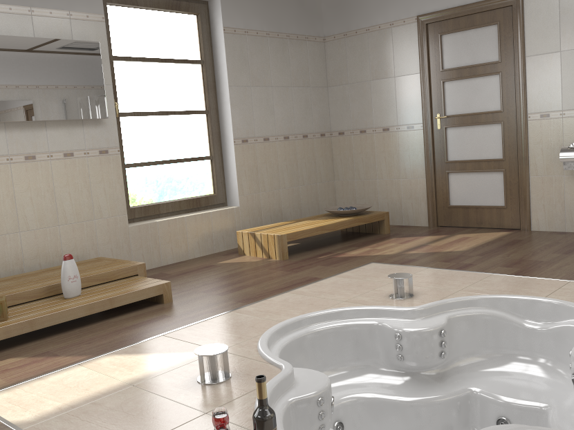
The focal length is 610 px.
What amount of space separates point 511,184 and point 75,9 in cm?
408

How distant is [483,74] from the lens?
5748mm

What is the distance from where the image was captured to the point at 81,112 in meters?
4.74

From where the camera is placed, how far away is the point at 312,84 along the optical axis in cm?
683

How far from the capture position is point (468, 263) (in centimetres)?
451

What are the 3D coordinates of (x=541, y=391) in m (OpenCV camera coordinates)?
(1.32, 0.92, 3.18)

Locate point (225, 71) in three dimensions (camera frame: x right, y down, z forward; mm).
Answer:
(-598, -1388, 5936)

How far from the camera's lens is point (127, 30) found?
17.5 feet

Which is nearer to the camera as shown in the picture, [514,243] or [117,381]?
[117,381]

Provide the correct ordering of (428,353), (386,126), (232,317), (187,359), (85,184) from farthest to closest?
(386,126), (85,184), (232,317), (428,353), (187,359)

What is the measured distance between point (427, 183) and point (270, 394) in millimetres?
4261

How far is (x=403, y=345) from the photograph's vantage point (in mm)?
3313

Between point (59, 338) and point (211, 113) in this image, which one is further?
point (211, 113)

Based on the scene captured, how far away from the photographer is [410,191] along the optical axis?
6463mm

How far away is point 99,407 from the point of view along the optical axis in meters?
2.48

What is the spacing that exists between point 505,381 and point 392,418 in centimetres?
65

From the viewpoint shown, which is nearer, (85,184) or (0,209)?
(0,209)

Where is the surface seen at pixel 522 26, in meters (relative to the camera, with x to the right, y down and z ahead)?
(2.08, -1.67, 5.42)

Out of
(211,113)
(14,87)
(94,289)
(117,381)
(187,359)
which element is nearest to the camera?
(117,381)

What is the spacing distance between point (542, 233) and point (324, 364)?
296 centimetres

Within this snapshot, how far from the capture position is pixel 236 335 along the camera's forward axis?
3.27 m

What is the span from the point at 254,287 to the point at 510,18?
3.41 metres

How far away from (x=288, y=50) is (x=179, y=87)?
4.59ft
